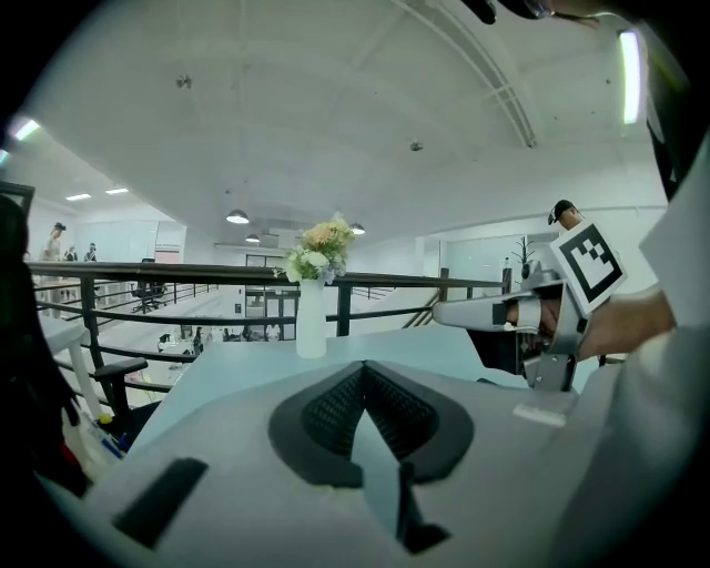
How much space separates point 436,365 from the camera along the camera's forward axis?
1.477 ft

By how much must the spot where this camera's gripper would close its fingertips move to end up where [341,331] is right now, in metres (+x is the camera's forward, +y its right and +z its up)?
(0.757, -0.112, -0.216)

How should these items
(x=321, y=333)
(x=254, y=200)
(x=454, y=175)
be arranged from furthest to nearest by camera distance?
1. (x=254, y=200)
2. (x=454, y=175)
3. (x=321, y=333)

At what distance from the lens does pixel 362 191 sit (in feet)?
14.786

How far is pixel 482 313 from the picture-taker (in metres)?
0.135

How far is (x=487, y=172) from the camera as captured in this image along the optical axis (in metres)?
2.505

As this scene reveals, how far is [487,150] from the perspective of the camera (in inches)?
93.92

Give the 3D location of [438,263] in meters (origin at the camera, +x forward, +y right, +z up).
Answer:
(5.241, 2.584, 0.573)

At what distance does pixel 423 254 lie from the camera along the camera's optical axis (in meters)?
4.658

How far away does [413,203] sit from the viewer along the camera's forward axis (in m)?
4.126

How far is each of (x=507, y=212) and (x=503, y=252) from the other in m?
2.133

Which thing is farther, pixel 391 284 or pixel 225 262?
pixel 225 262

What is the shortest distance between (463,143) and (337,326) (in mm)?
3900

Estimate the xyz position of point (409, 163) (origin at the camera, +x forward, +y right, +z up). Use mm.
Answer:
(3273, 1116, 2668)

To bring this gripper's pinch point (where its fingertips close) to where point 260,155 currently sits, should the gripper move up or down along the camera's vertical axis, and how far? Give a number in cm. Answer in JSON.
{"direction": "up", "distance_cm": 271.0}

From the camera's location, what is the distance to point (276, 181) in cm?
374.7

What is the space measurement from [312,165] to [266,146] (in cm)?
110.6

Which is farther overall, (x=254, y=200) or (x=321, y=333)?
(x=254, y=200)

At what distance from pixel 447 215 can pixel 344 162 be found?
2.616 m

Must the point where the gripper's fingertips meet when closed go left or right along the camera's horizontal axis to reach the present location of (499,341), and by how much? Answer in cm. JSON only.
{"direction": "right", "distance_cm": 14.4}

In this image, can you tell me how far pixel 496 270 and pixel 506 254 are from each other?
0.526 metres

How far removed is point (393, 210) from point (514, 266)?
3.806 m

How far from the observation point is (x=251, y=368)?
1.180 ft

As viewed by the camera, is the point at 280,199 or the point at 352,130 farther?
the point at 280,199

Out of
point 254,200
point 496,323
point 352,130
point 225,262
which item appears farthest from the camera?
point 225,262

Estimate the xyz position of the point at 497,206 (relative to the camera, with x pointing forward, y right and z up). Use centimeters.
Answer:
(245.6, 254.8, 137.9)

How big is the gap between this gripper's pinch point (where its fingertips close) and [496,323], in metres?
0.117
